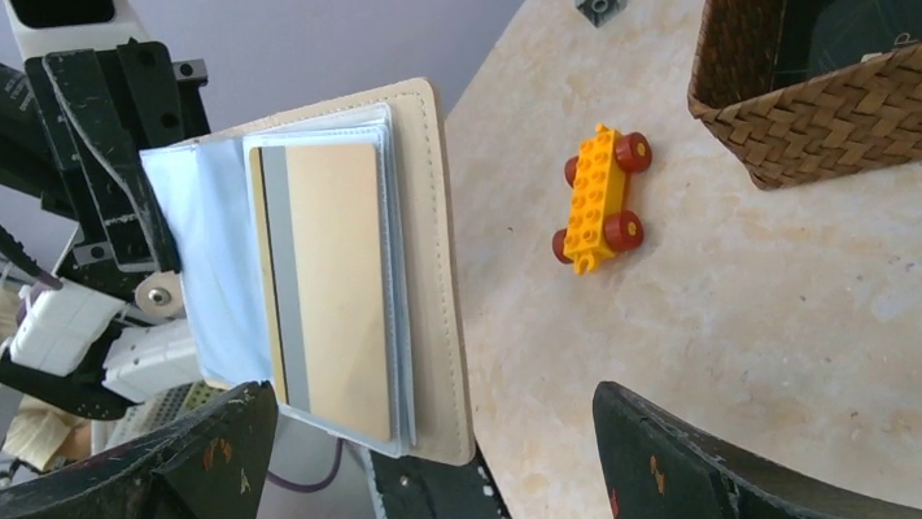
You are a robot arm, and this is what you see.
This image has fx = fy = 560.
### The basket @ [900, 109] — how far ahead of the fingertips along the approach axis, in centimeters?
About 14.0 cm

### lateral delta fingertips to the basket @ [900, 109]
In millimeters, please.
201 mm right

